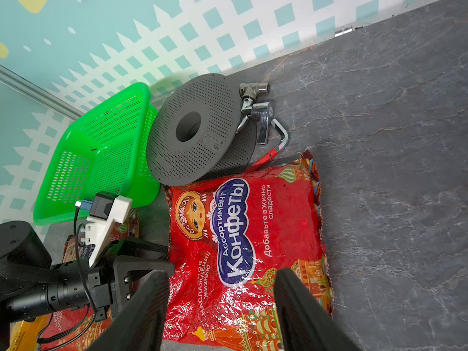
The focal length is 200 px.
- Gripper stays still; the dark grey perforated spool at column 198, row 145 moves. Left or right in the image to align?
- right
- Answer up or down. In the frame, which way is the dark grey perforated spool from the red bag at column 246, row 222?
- up
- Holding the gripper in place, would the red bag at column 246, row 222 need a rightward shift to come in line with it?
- no
